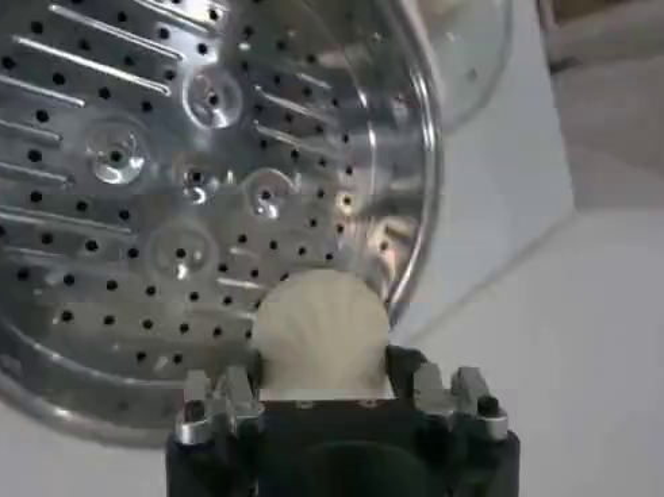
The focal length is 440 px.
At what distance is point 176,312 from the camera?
0.967 ft

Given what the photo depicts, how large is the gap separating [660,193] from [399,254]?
0.607m

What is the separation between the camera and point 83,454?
40.8 cm

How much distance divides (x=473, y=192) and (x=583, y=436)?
1.079ft

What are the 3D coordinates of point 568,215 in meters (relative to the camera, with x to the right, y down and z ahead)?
(0.381, -0.053, 0.734)

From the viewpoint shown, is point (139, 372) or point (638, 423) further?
point (638, 423)

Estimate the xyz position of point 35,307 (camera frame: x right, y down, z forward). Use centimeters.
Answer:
(-17.9, 3.6, 25.4)

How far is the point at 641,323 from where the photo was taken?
0.499m

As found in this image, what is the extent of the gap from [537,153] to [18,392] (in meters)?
0.697

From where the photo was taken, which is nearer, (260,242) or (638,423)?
(260,242)

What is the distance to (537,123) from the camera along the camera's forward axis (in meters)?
0.672

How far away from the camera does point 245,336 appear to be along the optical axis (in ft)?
1.045

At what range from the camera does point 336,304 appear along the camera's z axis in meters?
0.196

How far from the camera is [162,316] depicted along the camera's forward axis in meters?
0.291

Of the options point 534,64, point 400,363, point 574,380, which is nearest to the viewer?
point 400,363

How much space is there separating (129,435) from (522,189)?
62.5 cm

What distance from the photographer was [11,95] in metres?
0.231

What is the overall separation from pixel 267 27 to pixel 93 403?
0.258 meters

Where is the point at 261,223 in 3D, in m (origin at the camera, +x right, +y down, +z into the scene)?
(-0.050, -0.018, 0.311)

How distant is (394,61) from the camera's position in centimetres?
28.8

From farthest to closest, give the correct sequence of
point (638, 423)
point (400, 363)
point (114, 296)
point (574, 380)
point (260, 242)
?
point (574, 380)
point (638, 423)
point (260, 242)
point (114, 296)
point (400, 363)

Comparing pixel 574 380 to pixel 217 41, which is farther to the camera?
pixel 574 380

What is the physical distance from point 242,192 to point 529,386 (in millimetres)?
372
